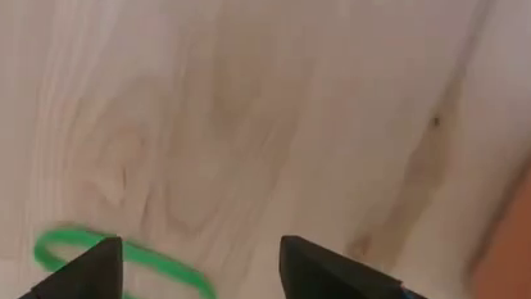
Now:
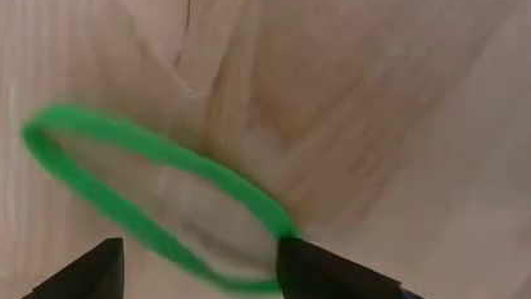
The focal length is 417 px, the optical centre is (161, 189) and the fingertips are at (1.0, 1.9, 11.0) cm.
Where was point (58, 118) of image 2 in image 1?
[56, 239]
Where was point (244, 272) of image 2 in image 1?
out of view
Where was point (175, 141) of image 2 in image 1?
[127, 244]
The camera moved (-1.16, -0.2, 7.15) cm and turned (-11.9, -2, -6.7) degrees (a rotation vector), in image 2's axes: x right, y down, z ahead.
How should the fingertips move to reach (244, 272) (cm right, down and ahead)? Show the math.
Match in image 1: out of view, so can't triangulate
Estimated depth ≈ 11.2 cm
Right of the camera = (x - centre x) · depth / focal length = (244 - 161) · 11.2 / 417 = 2.2 cm
Down from the camera = (y - centre y) · depth / focal length = (272 - 189) · 11.2 / 417 = 2.2 cm
From the fingertips = (right, down, depth) - fingertips = (2.2, 2.2, 11.2) - (1.0, 1.9, 11.0) = (1.2, 0.3, 0.2) cm
Between the fingers? yes
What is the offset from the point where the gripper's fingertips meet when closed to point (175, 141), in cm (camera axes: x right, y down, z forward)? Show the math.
Match in image 1: (127, 244)
Lens distortion: small
Without the rotation = (127, 244) rotated by (11.9, 2, 6.7) degrees = (141, 154)
Disparity in x = 141 - 175 = -34 px
Pixels from centre = 141 - 161 = -20 px
Depth = (focal length · move right - pixels from centre · move ahead) / disparity = (417 · (-1.16) - (-20) · 7.15) / (-34) = (-483.72 - (-143)) / (-34) = -340.72 / (-34) = 10.0 cm
Right of the camera = (x - centre x) · depth / focal length = (175 - 161) · 10.0 / 417 = 0.3 cm
Down from the camera = (y - centre y) · depth / focal length = (141 - 189) · 10.0 / 417 = -1.2 cm
From the fingertips = (right, down, depth) - fingertips = (0.3, -1.2, 10.0) - (1.0, 1.9, 11.0) = (-0.7, -3.1, -1.0) cm
Between the fingers? no
